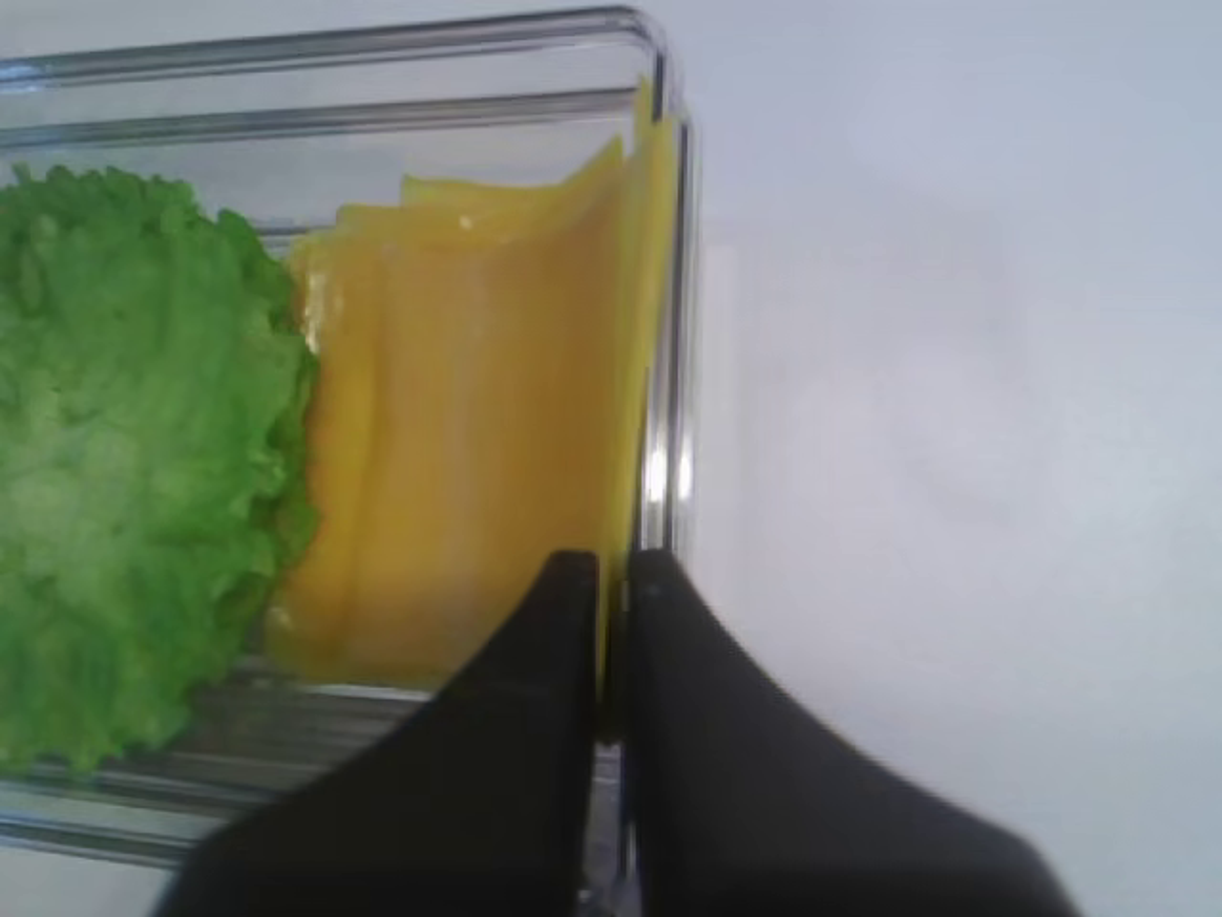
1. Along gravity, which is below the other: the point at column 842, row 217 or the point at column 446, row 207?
point at column 842, row 217
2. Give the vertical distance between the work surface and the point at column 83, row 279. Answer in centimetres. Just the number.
3.5
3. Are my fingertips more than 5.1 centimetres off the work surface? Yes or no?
Yes
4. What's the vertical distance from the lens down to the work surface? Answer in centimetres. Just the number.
19.6
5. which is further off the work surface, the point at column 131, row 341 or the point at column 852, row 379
point at column 131, row 341
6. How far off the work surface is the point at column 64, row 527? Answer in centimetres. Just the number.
3.6
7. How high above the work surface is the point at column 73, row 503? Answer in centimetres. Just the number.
3.5
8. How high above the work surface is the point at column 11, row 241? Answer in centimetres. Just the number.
3.4
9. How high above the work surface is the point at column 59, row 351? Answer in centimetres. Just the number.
3.3
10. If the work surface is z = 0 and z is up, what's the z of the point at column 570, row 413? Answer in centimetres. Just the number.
3.6
